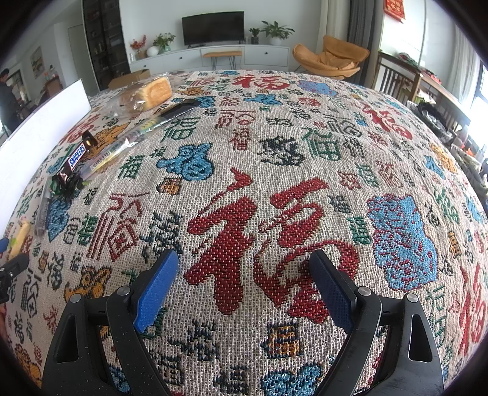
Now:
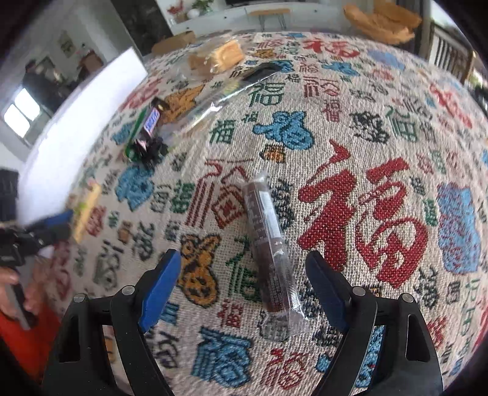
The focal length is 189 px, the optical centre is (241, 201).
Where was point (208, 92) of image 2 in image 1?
[129, 129]
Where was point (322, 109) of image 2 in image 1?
[230, 139]
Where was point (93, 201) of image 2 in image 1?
[25, 230]
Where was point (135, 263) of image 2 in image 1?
[49, 292]
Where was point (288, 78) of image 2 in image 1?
[205, 112]
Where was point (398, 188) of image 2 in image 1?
[312, 209]
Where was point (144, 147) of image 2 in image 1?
[64, 181]
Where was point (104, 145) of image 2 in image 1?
[41, 176]
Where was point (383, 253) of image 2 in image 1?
[295, 285]
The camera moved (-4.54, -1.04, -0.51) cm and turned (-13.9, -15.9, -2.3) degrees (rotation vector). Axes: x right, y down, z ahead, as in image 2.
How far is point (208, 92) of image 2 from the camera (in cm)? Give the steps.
Match in image 1: (129, 129)
Lens distortion: too large to triangulate
Depth ≈ 23.4 cm
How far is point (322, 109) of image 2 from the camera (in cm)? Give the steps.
Match in image 1: (230, 139)
Lens distortion: too large to triangulate
Depth ≈ 17.4 cm
